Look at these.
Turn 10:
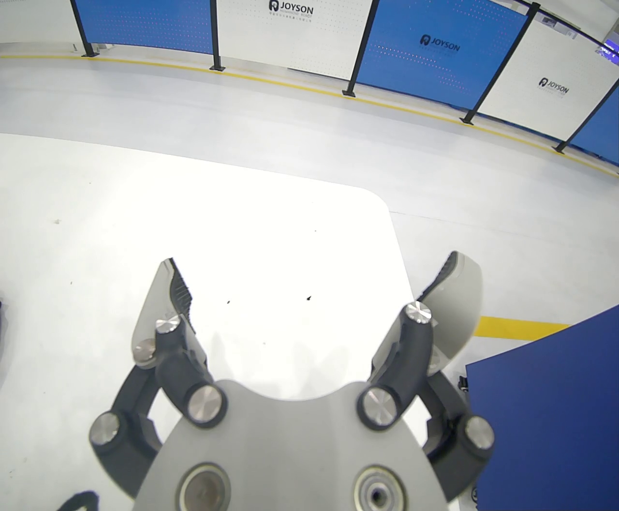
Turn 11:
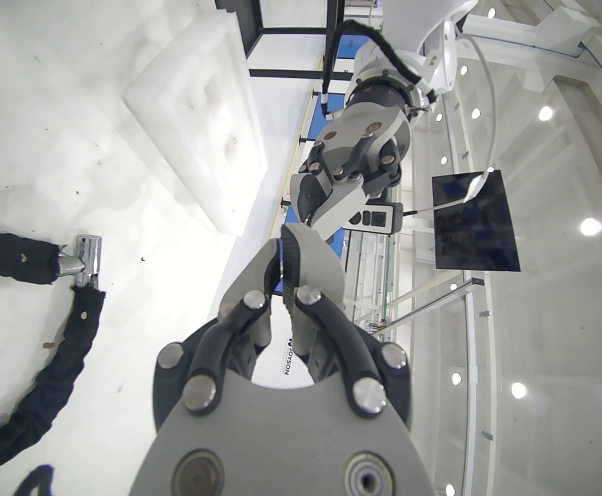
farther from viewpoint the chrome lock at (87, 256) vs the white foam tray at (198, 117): The white foam tray
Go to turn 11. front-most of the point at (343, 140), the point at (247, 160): The point at (343, 140)
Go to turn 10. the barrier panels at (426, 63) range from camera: 2.22 m
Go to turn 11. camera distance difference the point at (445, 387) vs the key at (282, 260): 3.64 m
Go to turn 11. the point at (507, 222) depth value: 2.62 m
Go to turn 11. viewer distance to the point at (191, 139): 0.27 m
